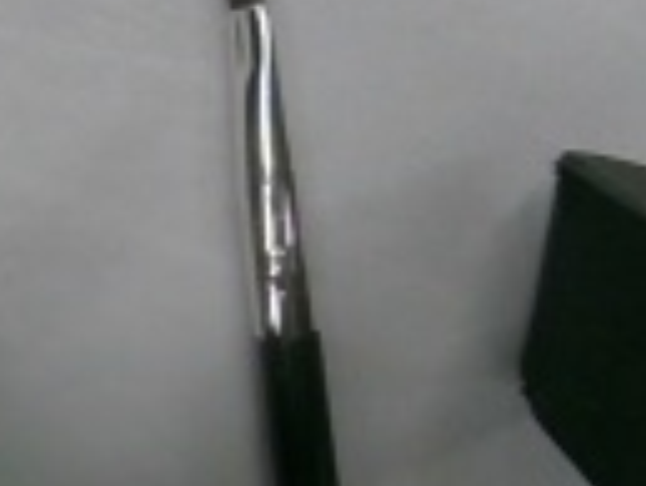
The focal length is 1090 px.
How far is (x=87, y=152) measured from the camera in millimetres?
102

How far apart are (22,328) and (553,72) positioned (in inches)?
2.22

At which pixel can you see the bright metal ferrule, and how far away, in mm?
(272, 182), 105 mm

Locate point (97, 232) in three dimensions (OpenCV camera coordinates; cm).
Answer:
(-2.2, -0.1, 10.2)

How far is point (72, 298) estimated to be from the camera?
0.333ft

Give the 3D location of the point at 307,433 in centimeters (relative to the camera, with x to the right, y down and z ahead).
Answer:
(-0.2, 1.8, 10.4)

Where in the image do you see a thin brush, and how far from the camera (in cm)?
(292,383), 10.4 cm

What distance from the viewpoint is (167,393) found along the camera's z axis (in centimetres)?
10.3

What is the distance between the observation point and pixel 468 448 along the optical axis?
108 mm

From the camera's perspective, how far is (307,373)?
104mm

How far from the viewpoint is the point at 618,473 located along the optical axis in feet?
0.286

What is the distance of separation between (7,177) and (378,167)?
35mm

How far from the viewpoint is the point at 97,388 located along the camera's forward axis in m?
0.102

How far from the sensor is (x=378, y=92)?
107 mm

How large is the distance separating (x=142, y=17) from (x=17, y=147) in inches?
0.67

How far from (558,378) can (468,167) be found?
0.024 m
